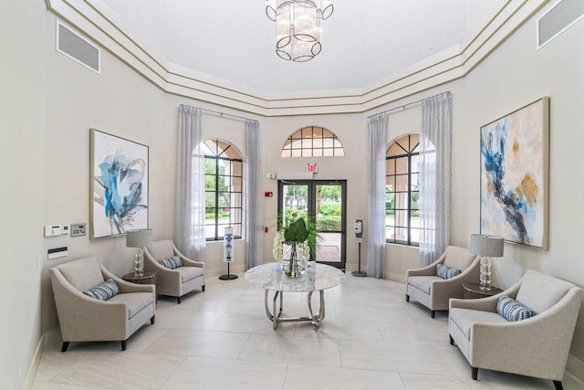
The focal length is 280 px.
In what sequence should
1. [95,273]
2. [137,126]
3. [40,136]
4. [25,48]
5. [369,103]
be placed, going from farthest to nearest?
[369,103], [137,126], [95,273], [40,136], [25,48]

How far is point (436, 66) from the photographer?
17.7 ft

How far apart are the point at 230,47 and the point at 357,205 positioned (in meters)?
4.90

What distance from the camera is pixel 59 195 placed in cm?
357

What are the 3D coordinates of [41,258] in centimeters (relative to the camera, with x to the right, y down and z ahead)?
(-287, 72, 324)

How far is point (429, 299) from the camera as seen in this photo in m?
4.35

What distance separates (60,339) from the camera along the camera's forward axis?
3547 mm

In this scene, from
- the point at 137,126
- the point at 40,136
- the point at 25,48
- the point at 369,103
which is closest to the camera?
the point at 25,48

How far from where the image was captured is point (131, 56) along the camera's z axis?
4750 millimetres

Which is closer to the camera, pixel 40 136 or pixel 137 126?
pixel 40 136

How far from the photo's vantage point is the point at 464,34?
17.2 ft

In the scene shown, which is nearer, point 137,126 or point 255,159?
point 137,126

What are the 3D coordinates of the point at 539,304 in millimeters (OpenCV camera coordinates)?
(2502, 1106, 2850)

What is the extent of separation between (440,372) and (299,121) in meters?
5.82

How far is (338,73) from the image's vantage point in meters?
7.15

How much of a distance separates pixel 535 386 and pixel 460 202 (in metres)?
3.00

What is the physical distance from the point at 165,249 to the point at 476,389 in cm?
503

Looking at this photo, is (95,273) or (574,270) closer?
(574,270)

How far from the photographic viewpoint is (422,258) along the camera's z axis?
5.48m

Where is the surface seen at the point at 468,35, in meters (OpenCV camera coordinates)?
(2.94, -2.66, 4.70)

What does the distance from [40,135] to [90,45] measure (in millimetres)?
1704

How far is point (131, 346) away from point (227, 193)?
159 inches

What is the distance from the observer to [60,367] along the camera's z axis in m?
2.99
